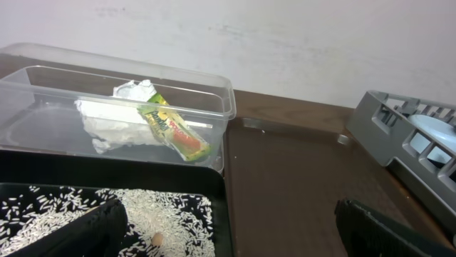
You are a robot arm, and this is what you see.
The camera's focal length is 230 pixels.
(1) My fingers vs the shallow black tray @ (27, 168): how far apart, left to right? Tell me briefly.
Solution: For the shallow black tray: 22.6 cm left.
(2) would 9 cm of forward travel leave the gripper short of the shallow black tray
Solution: Yes.
